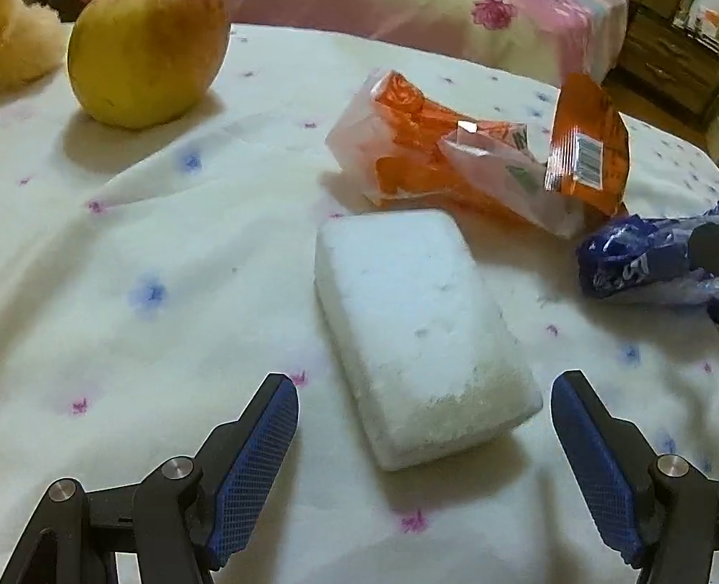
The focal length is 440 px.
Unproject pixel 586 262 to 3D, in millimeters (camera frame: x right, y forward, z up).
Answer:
(95, 169, 12)

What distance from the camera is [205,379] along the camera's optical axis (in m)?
0.131

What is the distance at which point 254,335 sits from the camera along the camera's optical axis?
0.470 feet

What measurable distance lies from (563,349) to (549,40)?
53.3 centimetres

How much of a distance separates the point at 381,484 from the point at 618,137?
0.596 ft

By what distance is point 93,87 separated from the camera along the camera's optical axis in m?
0.171

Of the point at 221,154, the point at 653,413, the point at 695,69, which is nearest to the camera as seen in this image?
the point at 653,413

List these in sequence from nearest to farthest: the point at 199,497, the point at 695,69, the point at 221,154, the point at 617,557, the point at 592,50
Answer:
the point at 199,497, the point at 617,557, the point at 221,154, the point at 592,50, the point at 695,69

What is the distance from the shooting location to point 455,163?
171 mm

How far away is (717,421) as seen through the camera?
141 millimetres

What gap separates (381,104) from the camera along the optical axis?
17.1cm

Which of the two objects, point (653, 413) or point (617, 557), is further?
point (653, 413)

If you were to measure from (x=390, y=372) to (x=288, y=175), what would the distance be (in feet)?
0.377

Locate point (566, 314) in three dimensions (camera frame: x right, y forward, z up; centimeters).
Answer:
(8.4, 16.7, -1.0)

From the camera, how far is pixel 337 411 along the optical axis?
0.433ft

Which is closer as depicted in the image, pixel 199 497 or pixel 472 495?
pixel 199 497

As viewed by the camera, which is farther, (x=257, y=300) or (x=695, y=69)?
(x=695, y=69)

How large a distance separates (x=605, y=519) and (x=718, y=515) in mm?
24

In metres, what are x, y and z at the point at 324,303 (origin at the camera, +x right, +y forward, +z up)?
(-0.011, 0.141, -0.004)

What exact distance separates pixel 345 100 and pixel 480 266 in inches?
5.34

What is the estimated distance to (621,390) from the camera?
14.7cm

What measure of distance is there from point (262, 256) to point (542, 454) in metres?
0.121

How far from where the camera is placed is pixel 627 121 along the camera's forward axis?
308 millimetres
